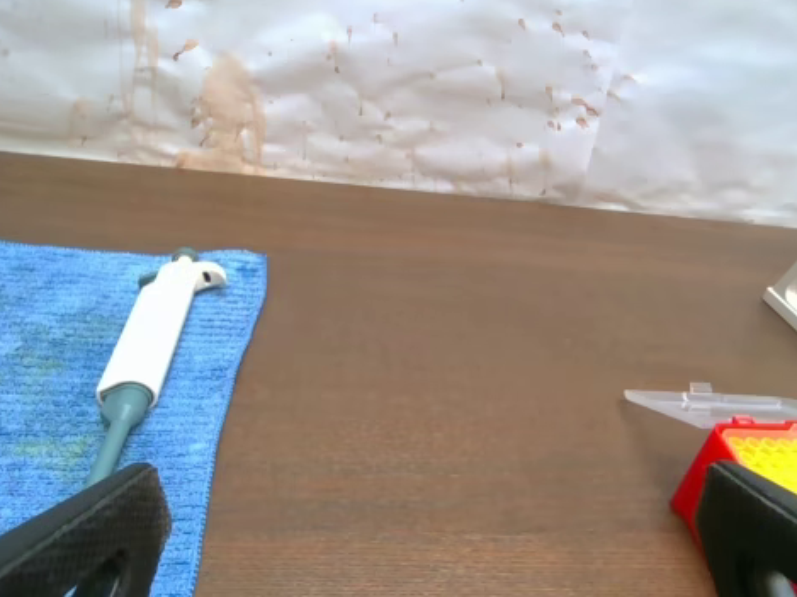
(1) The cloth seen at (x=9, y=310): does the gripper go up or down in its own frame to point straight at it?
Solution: Down.
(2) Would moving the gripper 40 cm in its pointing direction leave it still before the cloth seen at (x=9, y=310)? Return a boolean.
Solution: False
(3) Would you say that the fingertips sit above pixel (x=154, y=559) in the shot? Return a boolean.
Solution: True.
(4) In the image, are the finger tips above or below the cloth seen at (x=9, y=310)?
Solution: Below.
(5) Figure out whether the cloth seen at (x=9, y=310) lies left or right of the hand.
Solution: Left.
